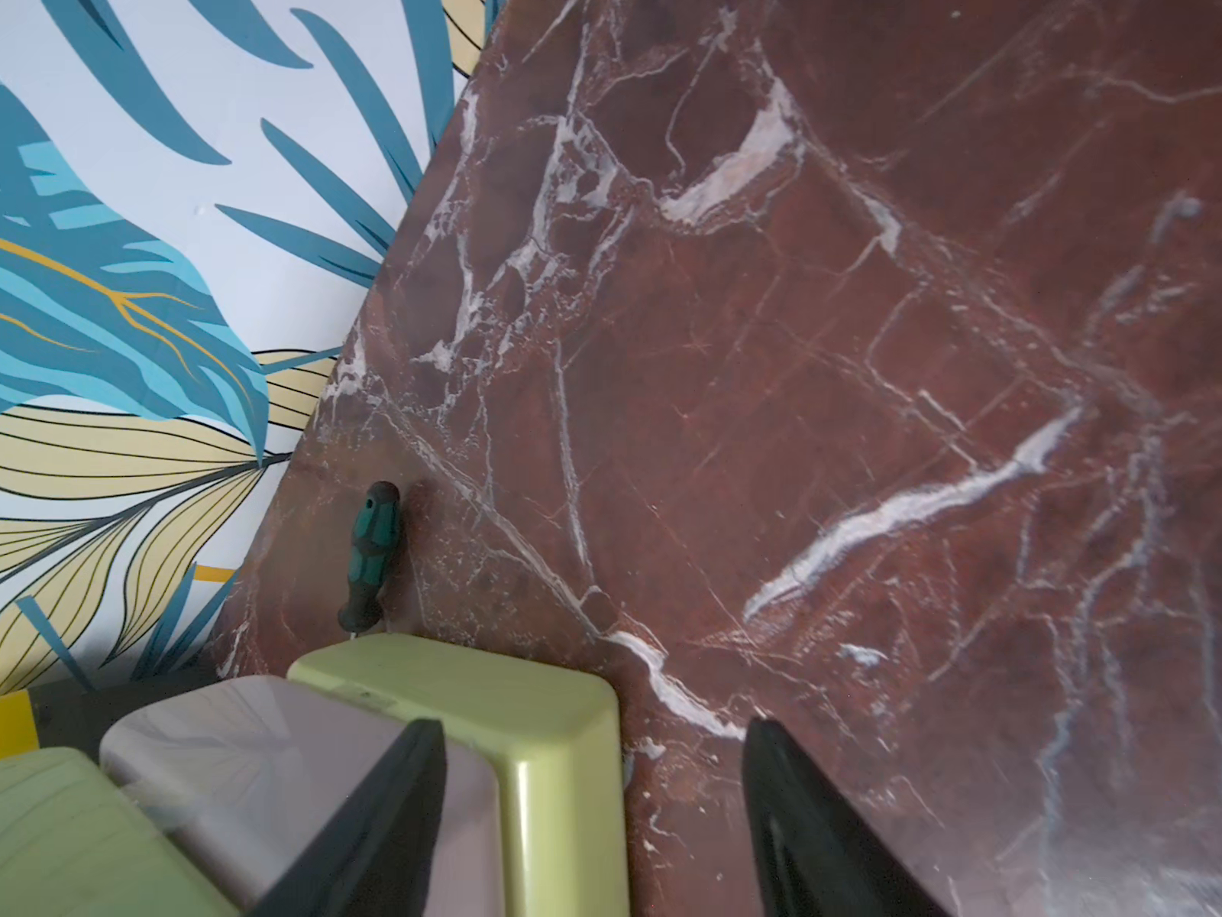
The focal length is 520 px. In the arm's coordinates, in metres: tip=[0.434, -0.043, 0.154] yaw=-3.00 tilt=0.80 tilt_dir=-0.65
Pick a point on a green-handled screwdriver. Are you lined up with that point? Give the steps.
Green-handled screwdriver: at (371, 555)
Spot straight below the gripper: (795, 609)
Gap right in the picture ~ -0.259 m
Gap up in the picture ~ 0.003 m
Picture right, in the arm's axes = (cos(yaw), sin(yaw)) = (cos(-3.00), sin(-3.00)) = (-0.990, -0.141)
Picture up, in the arm's axes = (-sin(yaw), cos(yaw)) = (0.141, -0.990)
Move = gap right * picture right + gap up * picture up = -0.259 * (-0.990, -0.141) + 0.003 * (0.141, -0.990) = (0.257, 0.034) m
New position = tip + move = (0.434, -0.043) + (0.257, 0.034) = (0.691, -0.009) m
Distance to move = sqrt(0.257**2 + 0.034**2) = 0.259 m
Lined up (within 0.02 m)? 0.259 >= 0.02, so no
